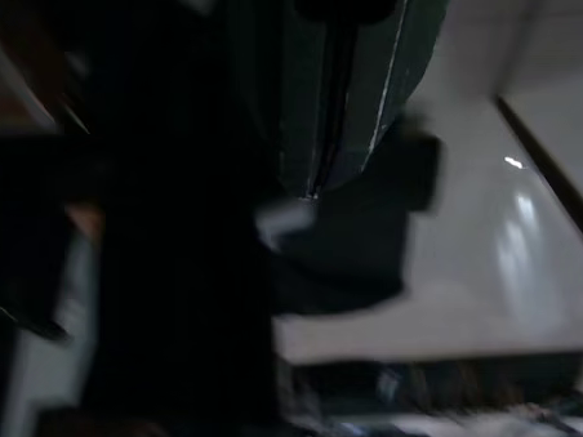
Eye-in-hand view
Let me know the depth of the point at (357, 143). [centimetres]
approx. 8.6 cm
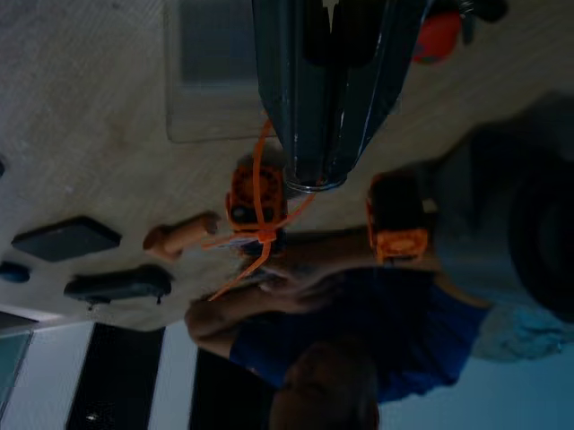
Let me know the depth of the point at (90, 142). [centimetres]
approx. 36.3 cm
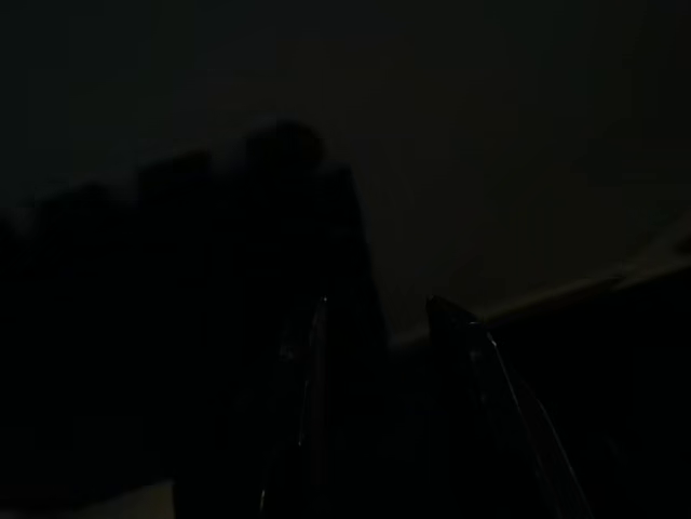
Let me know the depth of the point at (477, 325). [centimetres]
approx. 9.4 cm
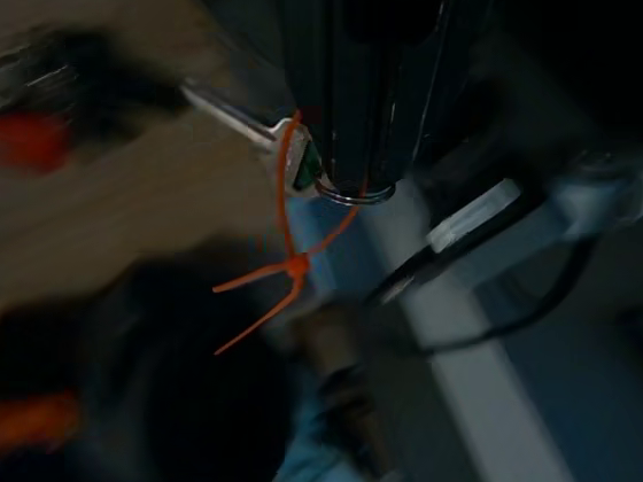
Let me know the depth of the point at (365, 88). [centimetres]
approx. 7.1 cm
